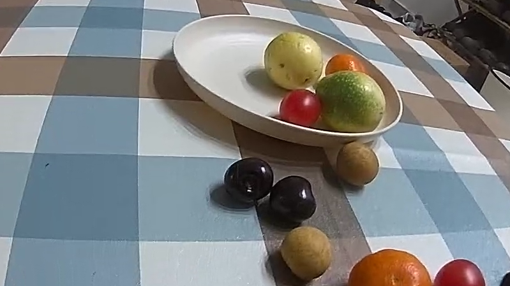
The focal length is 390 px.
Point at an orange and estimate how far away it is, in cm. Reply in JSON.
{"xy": [386, 279], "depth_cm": 16.4}
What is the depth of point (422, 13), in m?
2.08
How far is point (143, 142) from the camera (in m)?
0.24
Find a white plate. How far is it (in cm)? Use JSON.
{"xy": [219, 53], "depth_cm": 33.9}
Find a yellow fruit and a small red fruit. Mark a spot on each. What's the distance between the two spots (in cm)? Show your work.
Yellow fruit: at (304, 248), depth ≈ 18.2 cm
Small red fruit: at (301, 107), depth ≈ 26.3 cm
Offset across the image ≈ 8.5 cm
Depth offset = 26.3 - 18.2 = 8.1 cm
Straight-line distance = √(offset across the image² + depth offset²) = √(8.5² + 8.1²) = 11.7 cm
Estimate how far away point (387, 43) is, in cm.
50.2
